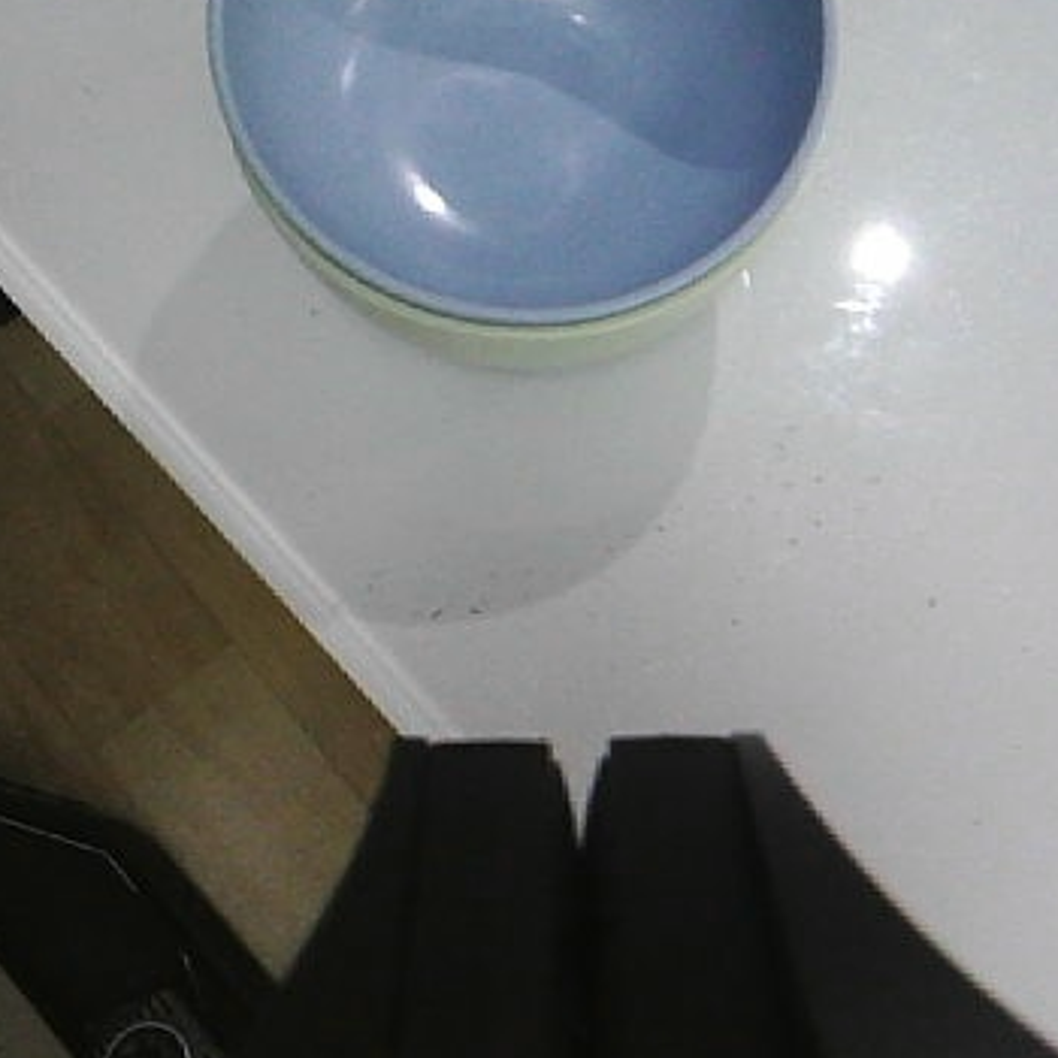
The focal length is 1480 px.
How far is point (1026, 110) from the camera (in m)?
0.409
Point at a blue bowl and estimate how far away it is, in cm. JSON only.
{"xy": [518, 1], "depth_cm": 37.9}
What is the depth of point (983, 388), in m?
0.375
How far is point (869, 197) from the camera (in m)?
0.396
